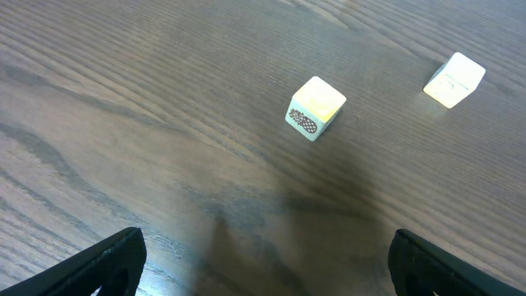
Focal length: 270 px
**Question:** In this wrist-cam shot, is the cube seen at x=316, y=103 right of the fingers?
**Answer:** yep

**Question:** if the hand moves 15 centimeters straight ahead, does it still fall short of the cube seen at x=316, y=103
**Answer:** nope

